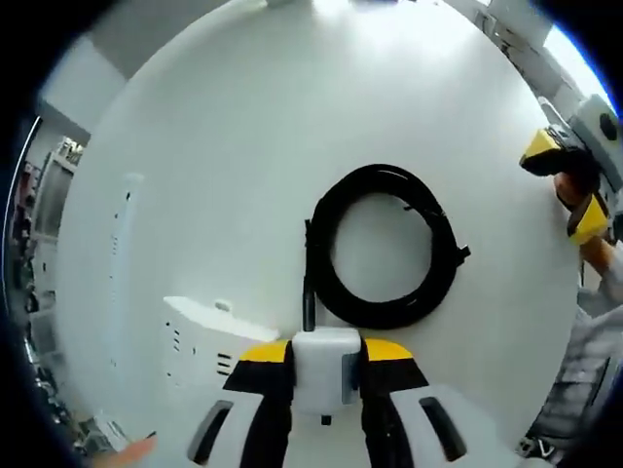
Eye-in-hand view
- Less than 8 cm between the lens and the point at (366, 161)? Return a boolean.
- False
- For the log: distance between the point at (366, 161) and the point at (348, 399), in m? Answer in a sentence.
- distance from the point at (366, 161) to the point at (348, 399) is roughly 0.157 m
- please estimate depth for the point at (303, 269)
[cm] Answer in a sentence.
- Relative to the camera, the point at (303, 269) sits at a depth of 13.7 cm.
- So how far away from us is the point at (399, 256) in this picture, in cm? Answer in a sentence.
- The distance from the camera to the point at (399, 256) is 13.3 cm.
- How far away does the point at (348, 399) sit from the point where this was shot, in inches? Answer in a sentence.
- The depth of the point at (348, 399) is 3.4 in.
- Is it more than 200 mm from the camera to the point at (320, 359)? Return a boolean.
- False
